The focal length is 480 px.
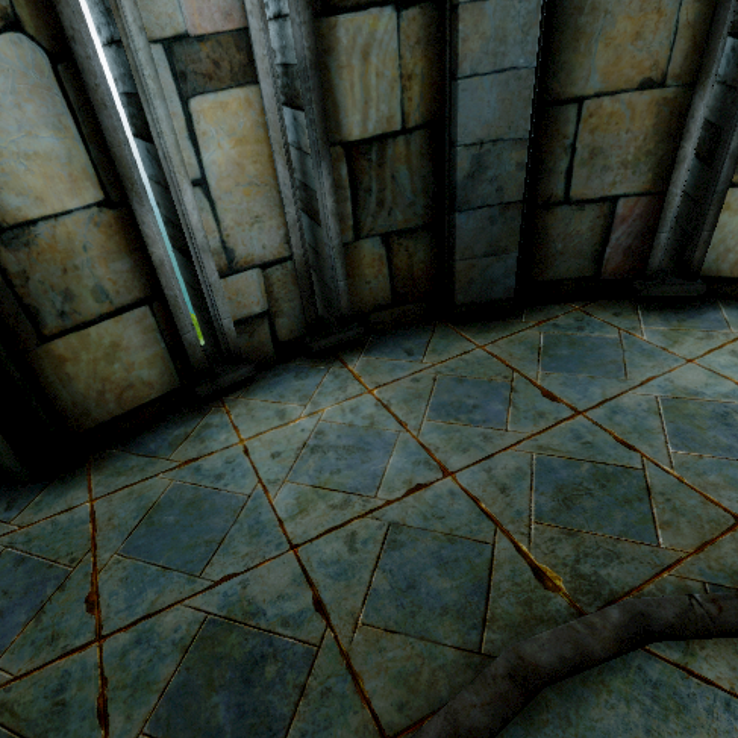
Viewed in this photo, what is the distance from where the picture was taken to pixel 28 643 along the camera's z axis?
203 cm

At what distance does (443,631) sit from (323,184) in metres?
2.70

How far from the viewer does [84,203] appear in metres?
2.59

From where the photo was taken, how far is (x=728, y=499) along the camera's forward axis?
240 centimetres

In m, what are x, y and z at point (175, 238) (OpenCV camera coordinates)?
(-1.32, -0.87, 3.28)

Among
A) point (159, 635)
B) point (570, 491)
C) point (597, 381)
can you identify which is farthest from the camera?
point (597, 381)

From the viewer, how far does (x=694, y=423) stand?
284 cm

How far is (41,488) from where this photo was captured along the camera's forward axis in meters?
2.85

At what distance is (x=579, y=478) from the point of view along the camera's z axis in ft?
8.47

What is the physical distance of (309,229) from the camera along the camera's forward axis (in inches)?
148

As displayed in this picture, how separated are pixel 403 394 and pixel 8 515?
2.54 metres

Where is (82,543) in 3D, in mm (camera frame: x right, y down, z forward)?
(-1559, 950, 2477)

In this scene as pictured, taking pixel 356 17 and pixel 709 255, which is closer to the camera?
pixel 356 17

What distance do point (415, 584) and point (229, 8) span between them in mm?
3044

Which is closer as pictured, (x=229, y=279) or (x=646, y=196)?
(x=229, y=279)

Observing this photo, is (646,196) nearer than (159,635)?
No

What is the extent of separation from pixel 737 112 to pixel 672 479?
7.88 ft

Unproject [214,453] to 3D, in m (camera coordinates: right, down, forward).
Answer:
(-0.99, 0.54, 2.98)

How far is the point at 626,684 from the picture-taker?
1753mm

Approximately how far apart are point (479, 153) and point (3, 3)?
259 centimetres

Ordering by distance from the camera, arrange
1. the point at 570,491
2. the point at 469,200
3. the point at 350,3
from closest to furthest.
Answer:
the point at 570,491
the point at 350,3
the point at 469,200

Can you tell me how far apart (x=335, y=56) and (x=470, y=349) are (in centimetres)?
206

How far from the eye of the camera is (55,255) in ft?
8.44
